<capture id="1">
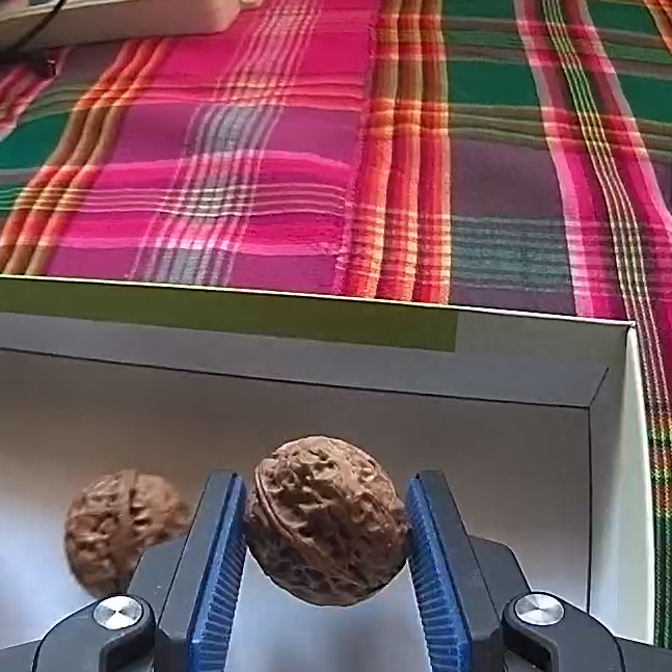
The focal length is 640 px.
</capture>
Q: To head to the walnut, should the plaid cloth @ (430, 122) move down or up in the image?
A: Down.
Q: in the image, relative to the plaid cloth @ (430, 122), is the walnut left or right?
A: Left.
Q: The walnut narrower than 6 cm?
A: Yes.
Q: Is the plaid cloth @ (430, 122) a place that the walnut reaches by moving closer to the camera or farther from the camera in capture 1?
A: Farther.
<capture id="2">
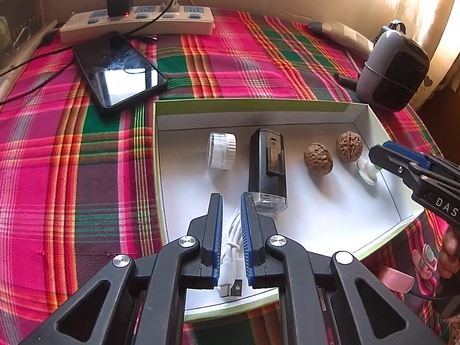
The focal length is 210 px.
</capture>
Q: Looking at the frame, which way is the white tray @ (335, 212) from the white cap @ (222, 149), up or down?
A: Down.
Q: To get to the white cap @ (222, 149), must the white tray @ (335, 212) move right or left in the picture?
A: Left.
